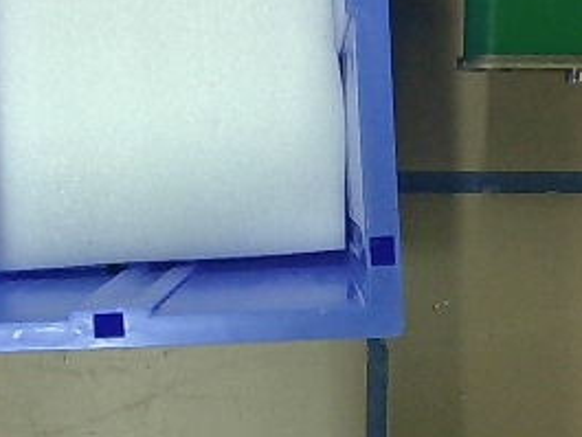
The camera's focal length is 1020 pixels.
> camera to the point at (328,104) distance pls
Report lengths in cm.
44.9 cm
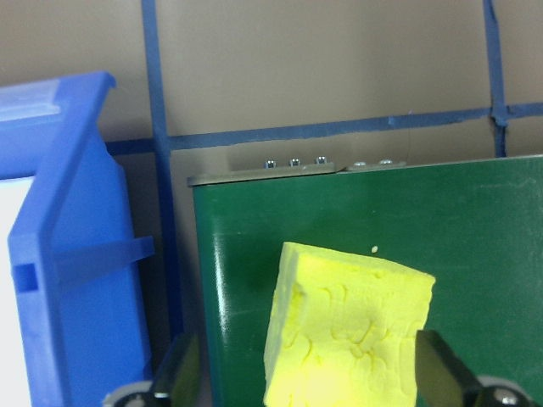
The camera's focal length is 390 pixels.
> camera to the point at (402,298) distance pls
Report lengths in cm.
16.4 cm
